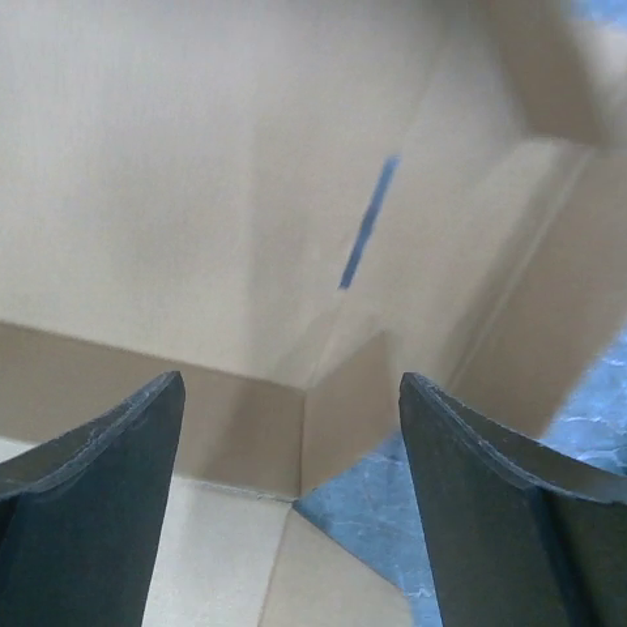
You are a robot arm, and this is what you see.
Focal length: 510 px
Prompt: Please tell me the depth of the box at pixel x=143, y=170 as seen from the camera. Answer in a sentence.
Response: From where the picture was taken, the box at pixel x=143, y=170 is about 199 millimeters away.

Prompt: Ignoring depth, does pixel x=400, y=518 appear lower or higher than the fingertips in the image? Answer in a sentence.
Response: Pixel x=400, y=518 is lower in the image.

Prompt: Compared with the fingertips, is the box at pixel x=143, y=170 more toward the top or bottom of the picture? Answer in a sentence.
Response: The box at pixel x=143, y=170 is nearer the top of the picture than the fingertips.

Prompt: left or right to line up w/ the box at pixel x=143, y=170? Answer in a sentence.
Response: Relative to the end effector, the box at pixel x=143, y=170 falls on the left.

